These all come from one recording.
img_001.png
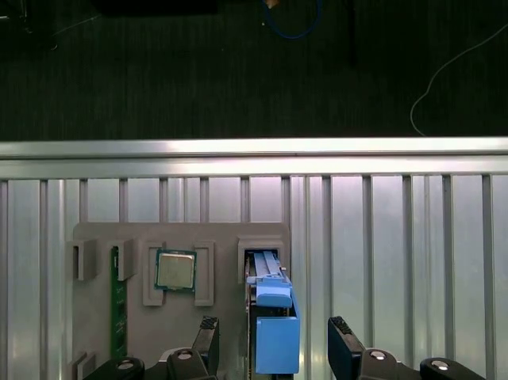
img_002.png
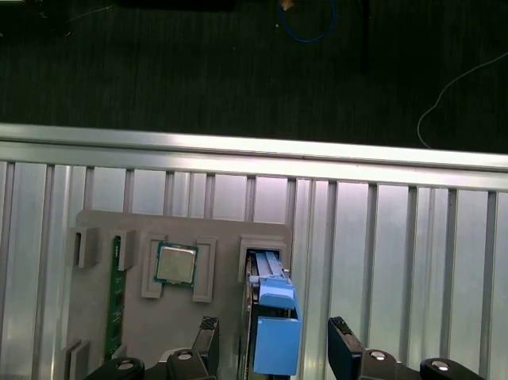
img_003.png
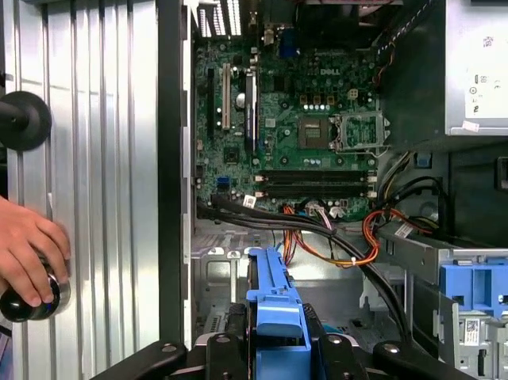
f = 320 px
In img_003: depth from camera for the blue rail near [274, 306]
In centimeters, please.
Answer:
Around 12.9 centimeters
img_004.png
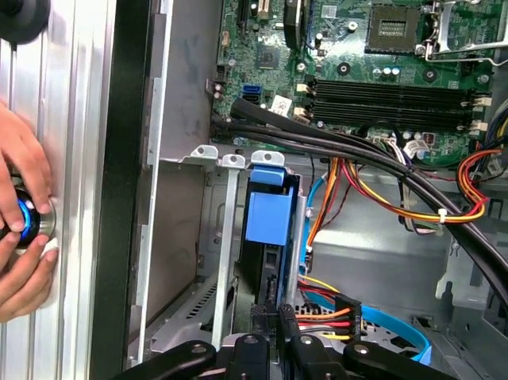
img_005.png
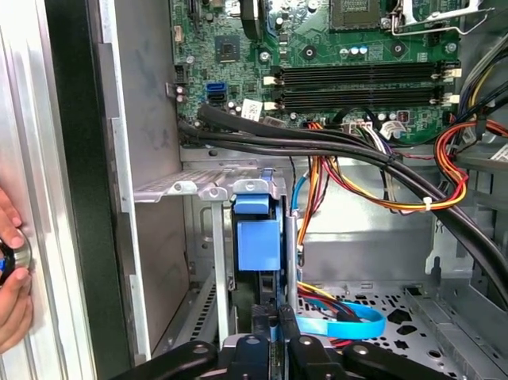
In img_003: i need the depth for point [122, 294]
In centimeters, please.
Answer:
Around 44.4 centimeters
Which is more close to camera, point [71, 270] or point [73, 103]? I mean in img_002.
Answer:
Point [71, 270]
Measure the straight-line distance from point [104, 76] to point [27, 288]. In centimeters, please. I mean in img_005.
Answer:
Around 32.3 centimeters
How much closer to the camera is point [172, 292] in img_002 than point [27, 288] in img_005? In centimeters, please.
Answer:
5.6 centimeters
